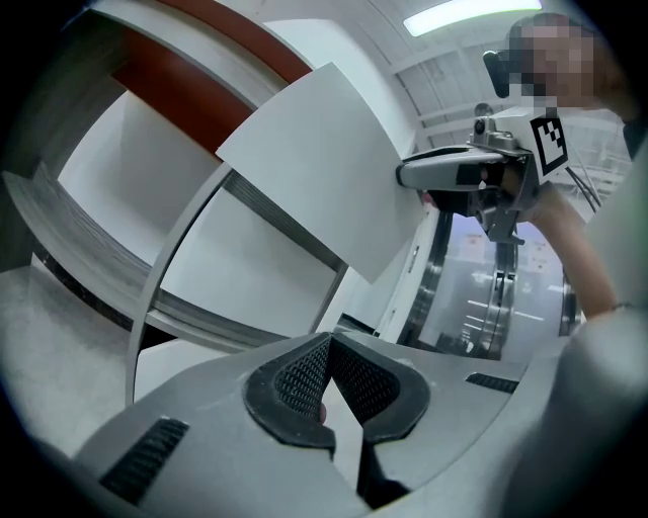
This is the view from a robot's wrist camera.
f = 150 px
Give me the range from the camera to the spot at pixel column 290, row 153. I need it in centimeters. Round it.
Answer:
9
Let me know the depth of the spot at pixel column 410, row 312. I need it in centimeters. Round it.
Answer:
165
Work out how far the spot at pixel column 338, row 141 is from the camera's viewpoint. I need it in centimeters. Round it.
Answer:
10
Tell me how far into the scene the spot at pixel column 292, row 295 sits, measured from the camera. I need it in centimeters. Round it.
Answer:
20
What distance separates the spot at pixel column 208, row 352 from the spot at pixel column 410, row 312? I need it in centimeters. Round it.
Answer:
197
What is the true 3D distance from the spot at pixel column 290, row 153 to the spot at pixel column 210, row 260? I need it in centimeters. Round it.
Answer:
13
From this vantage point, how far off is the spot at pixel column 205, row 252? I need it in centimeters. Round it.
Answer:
13
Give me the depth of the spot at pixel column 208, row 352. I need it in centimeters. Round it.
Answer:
13
